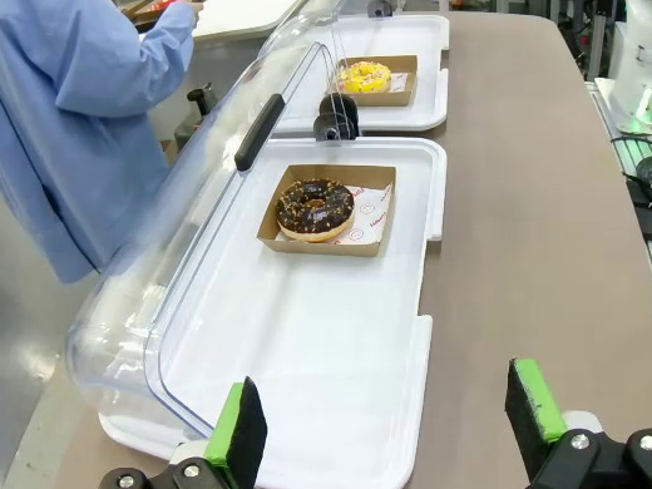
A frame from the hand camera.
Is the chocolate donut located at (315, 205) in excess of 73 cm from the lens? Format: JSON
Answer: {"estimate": false}
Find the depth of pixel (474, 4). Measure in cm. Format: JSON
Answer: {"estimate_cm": 239.4}
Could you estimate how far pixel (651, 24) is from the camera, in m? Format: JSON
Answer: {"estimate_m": 0.661}
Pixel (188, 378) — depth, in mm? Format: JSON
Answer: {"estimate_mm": 431}
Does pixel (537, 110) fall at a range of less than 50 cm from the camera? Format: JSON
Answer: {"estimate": false}
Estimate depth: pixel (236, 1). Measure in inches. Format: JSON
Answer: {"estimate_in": 54.3}
